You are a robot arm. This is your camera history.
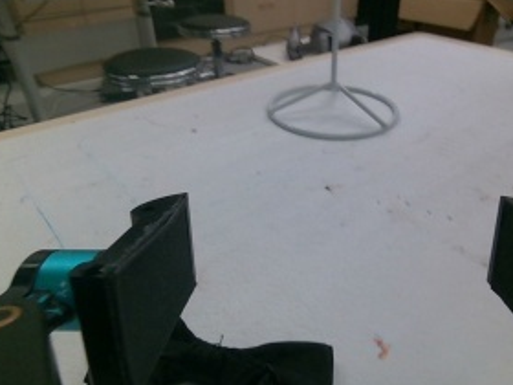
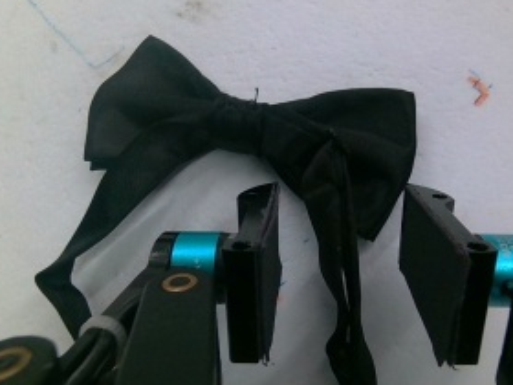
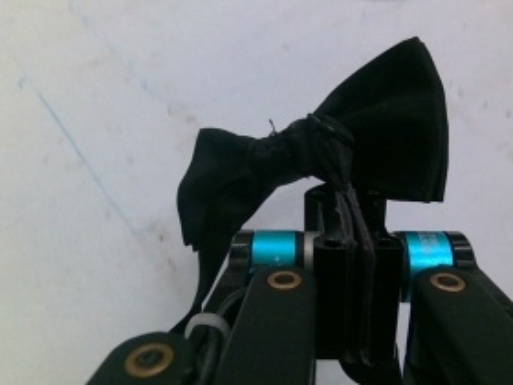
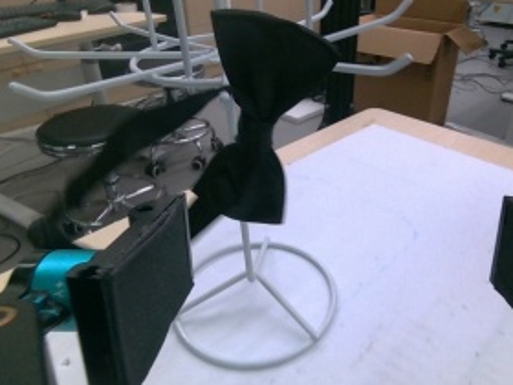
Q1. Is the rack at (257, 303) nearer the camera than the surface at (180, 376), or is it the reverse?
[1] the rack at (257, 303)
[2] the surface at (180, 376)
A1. [2]

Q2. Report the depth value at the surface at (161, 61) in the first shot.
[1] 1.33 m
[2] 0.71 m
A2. [1]

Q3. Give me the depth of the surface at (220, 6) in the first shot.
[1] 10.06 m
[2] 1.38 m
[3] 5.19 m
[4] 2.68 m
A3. [4]

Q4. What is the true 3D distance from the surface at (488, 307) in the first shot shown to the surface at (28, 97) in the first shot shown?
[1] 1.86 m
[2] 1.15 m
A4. [1]

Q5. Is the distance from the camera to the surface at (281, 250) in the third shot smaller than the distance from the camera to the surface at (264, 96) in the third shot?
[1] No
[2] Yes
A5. [2]

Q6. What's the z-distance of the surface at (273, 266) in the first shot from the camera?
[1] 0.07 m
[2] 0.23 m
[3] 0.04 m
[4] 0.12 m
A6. [2]

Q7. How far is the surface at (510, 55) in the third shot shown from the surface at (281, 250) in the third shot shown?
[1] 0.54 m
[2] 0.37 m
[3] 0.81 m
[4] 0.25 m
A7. [4]

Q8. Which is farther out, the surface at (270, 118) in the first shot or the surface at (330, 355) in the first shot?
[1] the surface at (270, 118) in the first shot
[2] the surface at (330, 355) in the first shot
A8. [1]

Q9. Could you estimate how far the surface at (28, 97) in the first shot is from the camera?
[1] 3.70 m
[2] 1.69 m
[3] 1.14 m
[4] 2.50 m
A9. [2]

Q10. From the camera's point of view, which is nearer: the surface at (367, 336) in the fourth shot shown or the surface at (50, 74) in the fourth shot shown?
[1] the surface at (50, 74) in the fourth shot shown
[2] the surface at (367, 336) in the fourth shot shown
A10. [2]

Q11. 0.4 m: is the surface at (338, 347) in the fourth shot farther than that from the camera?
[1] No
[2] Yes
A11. [1]

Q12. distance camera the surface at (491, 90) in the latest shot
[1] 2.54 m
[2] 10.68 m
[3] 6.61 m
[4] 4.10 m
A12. [1]

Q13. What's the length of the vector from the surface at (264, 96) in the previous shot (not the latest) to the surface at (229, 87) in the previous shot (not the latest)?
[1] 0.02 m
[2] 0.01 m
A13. [1]

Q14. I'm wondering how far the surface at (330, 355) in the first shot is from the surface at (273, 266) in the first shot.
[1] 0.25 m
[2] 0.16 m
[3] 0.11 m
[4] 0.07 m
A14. [4]

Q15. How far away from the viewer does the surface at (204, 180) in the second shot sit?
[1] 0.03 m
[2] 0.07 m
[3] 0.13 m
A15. [3]

